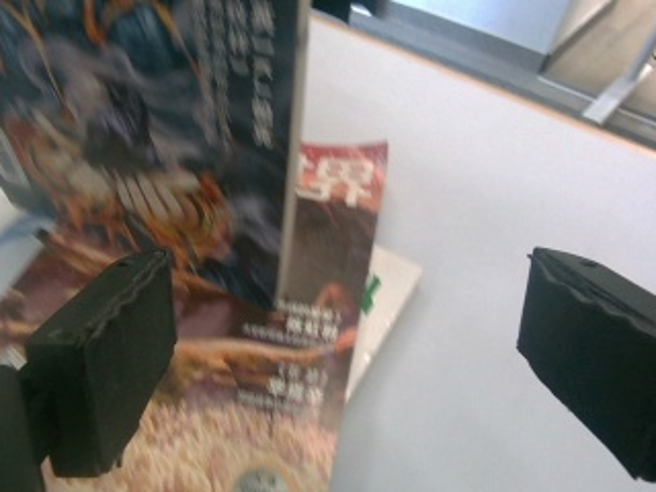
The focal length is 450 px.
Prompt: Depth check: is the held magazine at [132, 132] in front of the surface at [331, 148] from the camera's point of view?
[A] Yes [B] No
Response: A

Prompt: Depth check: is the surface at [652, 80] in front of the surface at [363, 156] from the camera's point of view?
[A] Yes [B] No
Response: B

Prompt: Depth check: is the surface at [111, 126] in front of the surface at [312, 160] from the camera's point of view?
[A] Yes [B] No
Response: A

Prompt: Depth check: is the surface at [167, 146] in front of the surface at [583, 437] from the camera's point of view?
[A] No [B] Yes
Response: B

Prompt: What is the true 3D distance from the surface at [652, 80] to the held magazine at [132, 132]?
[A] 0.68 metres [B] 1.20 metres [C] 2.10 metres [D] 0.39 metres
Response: C

